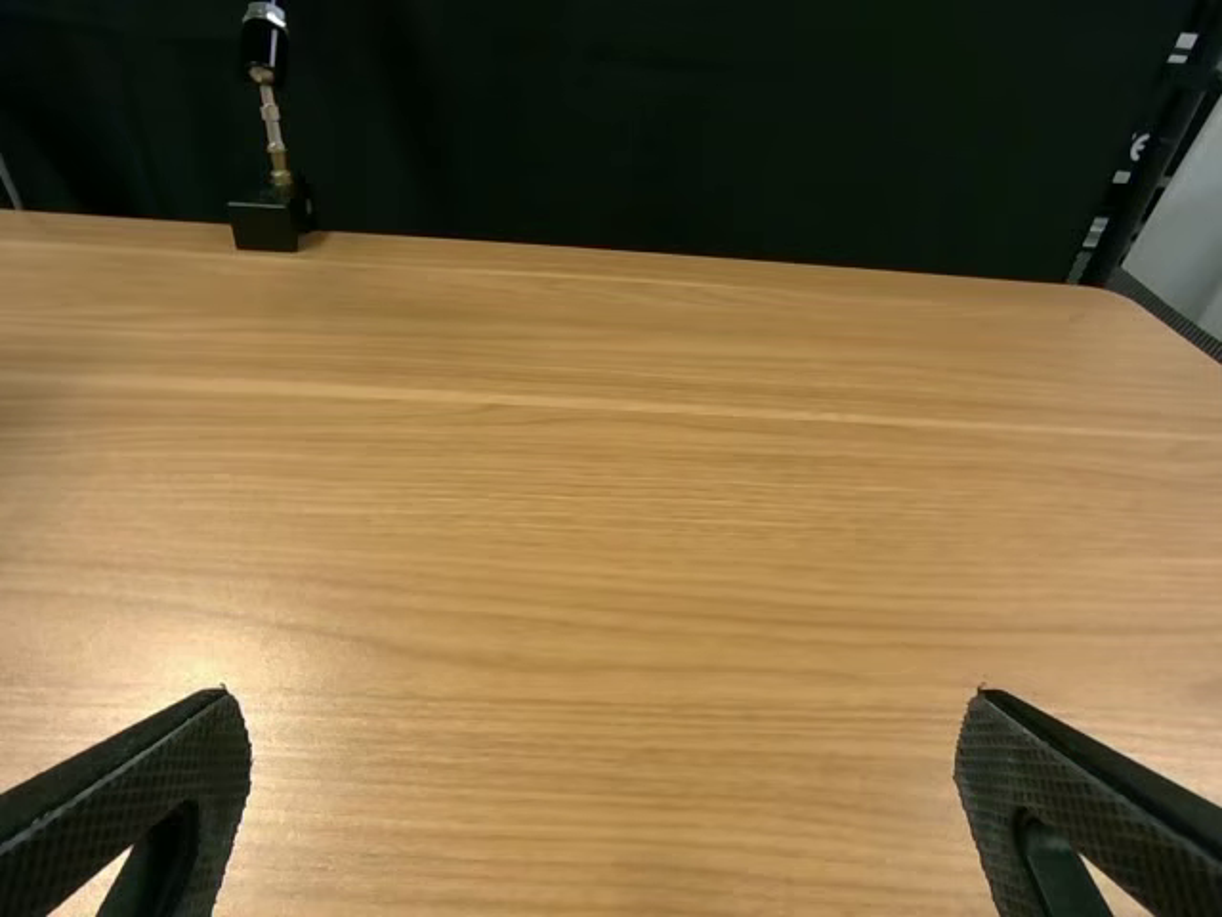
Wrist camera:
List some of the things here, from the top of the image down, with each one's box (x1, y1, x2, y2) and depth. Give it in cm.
1. black curtain: [0, 0, 1191, 281], 74.7 cm
2. black metal pole: [1081, 0, 1222, 287], 77.9 cm

